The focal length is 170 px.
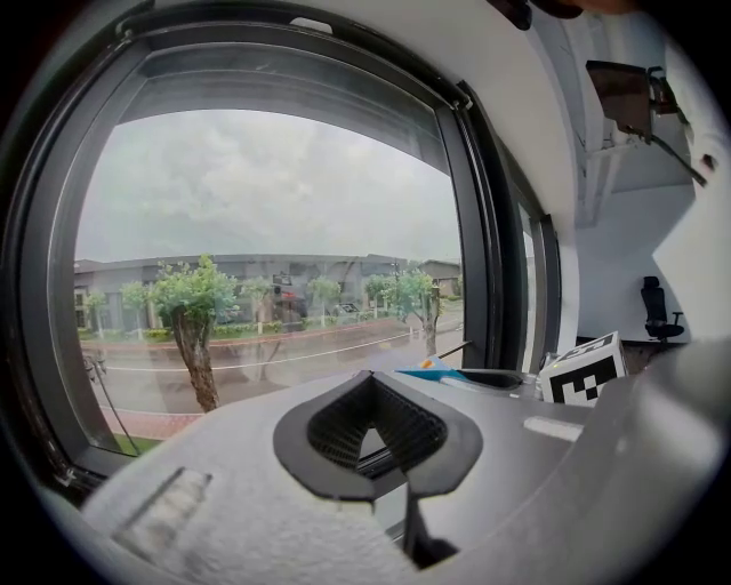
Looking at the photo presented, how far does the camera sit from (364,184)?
0.304 m

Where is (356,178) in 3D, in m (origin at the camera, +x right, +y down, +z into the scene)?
(-0.021, -0.212, 0.298)

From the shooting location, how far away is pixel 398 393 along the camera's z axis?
0.257 feet

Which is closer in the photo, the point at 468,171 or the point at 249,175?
the point at 249,175

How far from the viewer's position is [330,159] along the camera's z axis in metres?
0.278

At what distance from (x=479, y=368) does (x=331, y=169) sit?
513 millimetres

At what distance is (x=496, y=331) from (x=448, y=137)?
1.630 ft

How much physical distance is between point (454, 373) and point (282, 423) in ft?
0.718

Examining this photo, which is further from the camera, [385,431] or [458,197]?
[458,197]

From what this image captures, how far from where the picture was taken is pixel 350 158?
0.295 meters

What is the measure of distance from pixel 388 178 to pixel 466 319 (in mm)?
354

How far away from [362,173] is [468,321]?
39.0 centimetres

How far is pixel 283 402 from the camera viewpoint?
0.220 ft

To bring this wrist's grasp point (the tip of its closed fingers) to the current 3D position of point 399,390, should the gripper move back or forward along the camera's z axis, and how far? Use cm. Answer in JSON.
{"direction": "back", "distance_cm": 2.9}

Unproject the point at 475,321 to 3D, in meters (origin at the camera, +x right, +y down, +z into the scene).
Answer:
(0.238, 0.072, 0.342)

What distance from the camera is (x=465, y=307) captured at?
0.361 meters

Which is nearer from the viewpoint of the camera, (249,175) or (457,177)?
(249,175)

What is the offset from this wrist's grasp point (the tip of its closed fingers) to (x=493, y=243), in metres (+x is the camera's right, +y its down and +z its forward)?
(0.252, -0.147, 0.195)

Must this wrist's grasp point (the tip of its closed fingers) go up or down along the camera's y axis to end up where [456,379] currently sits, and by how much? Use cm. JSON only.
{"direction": "down", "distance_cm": 6.2}

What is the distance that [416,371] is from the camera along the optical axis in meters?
0.223

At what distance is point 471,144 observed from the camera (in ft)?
0.995

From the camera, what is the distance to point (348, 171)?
0.293 m

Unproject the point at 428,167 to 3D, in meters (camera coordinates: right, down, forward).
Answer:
(0.149, -0.298, 0.358)

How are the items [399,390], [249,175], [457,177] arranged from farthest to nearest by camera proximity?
[457,177] > [249,175] > [399,390]

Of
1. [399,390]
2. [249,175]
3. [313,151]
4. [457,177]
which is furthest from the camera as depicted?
[457,177]

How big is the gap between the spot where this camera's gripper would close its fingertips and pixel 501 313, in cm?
33.6
